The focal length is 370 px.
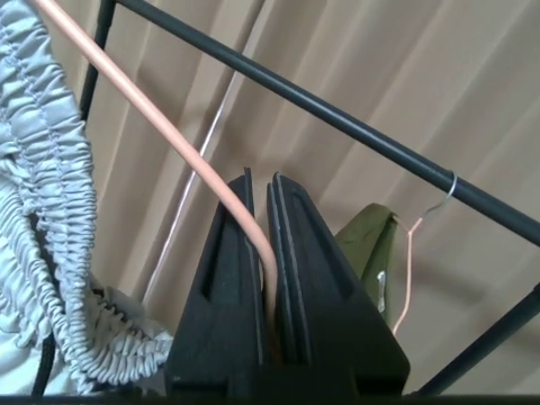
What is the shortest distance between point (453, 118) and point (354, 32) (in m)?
0.219

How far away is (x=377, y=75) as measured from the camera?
0.639 metres

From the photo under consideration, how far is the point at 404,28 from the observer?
59.5 centimetres

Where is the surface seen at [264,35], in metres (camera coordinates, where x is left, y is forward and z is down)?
(0.010, 0.659, -0.300)

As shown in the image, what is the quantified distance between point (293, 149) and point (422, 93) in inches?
9.96

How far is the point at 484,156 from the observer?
2.098 ft

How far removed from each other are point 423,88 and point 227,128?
364 millimetres

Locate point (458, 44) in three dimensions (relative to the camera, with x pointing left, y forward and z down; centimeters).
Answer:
(-29.3, 60.0, -24.7)

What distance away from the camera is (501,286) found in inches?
28.67

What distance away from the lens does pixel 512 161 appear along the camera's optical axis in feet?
2.070

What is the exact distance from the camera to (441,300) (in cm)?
77.8

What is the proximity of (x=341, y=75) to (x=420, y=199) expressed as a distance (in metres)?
0.269

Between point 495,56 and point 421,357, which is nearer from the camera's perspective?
point 495,56

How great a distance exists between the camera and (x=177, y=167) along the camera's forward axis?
85.9 cm

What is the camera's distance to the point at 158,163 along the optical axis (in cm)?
85.3

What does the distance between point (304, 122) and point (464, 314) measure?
50.7 centimetres

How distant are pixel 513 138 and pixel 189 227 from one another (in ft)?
2.203

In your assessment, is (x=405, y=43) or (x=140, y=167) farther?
(x=140, y=167)

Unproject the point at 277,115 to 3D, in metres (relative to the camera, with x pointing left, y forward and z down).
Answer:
(-0.013, 0.749, -0.177)

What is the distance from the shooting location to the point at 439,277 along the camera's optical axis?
75.6cm
